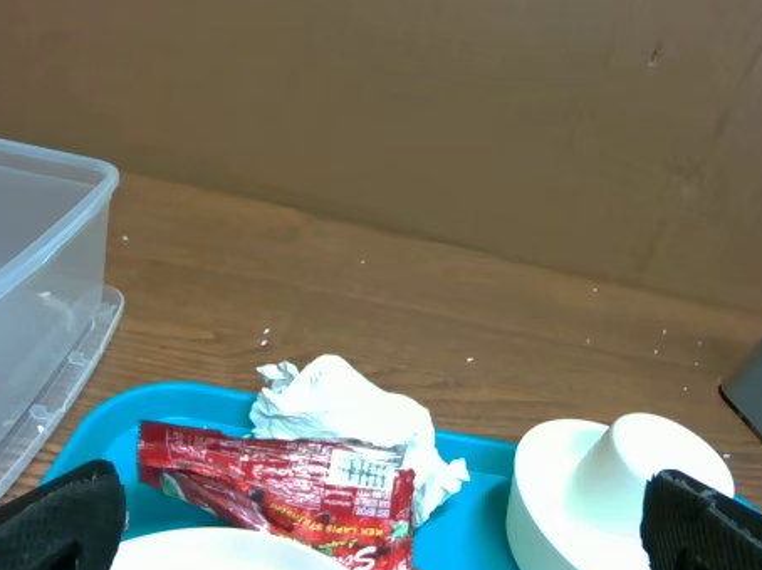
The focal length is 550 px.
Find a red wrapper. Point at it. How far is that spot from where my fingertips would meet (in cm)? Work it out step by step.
Where the fingertips would meet: pixel (380, 490), depth ≈ 9.5 cm
Red wrapper: pixel (311, 490), depth ≈ 25.7 cm
Forward = object depth − fingertip depth = 25.7 − 9.5 = 16.2 cm
Right of the fingertips ≈ -3.4 cm
Down from the fingertips ≈ 5.7 cm
Distance = √(forward² + right² + down²) = √(16.2² + (-3.4)² + 5.7²) = 17.5 cm
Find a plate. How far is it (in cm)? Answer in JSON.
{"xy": [203, 562], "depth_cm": 22.7}
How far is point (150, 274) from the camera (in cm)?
43.4
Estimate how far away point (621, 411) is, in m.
0.426
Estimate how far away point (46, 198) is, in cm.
34.1
